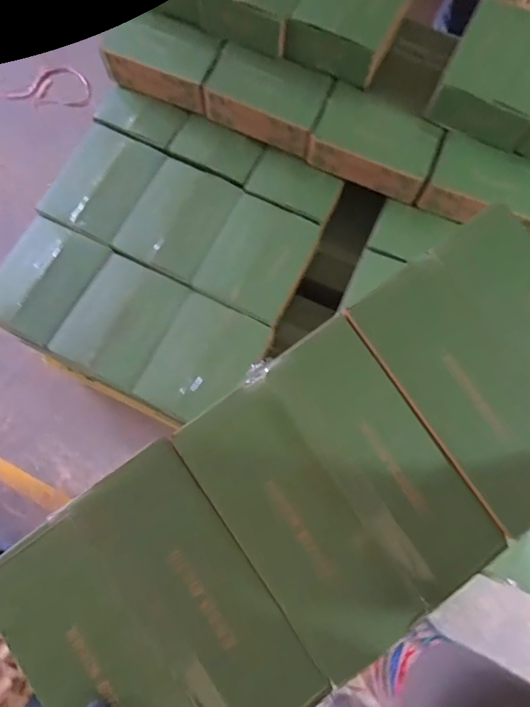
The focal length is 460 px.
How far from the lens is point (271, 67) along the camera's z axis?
1045 mm

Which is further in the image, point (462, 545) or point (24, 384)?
point (24, 384)

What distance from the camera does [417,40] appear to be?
1053 millimetres

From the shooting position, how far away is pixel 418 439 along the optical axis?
1.335 feet

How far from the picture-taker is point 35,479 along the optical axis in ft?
4.15

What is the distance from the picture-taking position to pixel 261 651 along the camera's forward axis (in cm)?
37.3

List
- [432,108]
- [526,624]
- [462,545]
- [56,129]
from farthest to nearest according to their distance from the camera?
[56,129] → [526,624] → [432,108] → [462,545]

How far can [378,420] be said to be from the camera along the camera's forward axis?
0.41m

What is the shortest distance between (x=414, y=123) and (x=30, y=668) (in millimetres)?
1105

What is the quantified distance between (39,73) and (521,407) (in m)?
2.07

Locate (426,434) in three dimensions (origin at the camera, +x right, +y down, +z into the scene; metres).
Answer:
(0.144, 0.073, 0.408)

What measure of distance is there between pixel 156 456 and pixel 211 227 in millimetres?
700

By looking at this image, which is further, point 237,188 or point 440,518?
point 237,188

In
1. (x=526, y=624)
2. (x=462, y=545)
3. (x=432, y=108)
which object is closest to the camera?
(x=462, y=545)

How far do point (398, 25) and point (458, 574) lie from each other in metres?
1.14

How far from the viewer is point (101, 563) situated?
369 millimetres

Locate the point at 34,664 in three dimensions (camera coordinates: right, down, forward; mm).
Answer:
(-182, 246, 361)

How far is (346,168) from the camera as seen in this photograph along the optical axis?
1.01 metres

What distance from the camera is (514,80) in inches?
38.92

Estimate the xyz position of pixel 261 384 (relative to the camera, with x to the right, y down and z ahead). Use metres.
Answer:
(-0.003, 0.027, 0.393)

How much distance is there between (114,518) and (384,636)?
24.0 centimetres

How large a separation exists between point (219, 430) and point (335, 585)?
0.525ft
